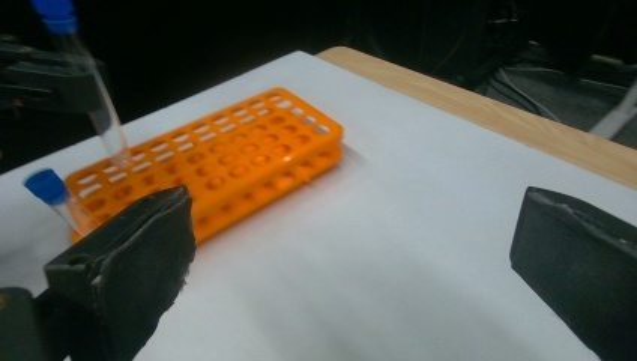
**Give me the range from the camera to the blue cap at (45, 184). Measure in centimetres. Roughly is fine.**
19cm or so.

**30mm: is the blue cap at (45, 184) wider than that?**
no

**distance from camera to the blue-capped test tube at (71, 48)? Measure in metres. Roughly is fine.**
It's roughly 0.18m from the lens.

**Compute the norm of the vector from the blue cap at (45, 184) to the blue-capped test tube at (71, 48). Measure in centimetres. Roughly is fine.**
Somewhere around 8cm.

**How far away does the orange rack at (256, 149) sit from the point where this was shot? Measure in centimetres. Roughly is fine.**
It's 31cm away.

